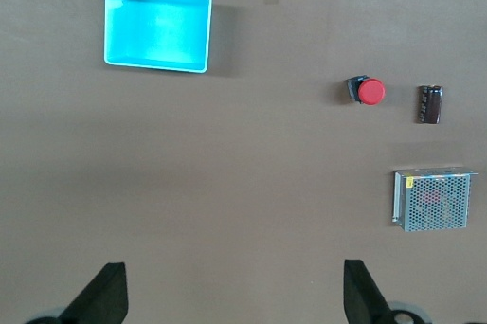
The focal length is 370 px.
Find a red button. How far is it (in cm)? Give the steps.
Position in the image: (372, 91)
Edges: (358, 91), (385, 91)
Size in pixels = 385 - 358 = 27 px
Physical size ~ 3.9 cm
Distance from the camera = focal length * physical size / size in pixels = 370 * 3.9 / 27 = 53.4 cm
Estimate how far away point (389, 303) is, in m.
0.689
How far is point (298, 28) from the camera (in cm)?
58.2
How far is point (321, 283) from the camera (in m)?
0.674
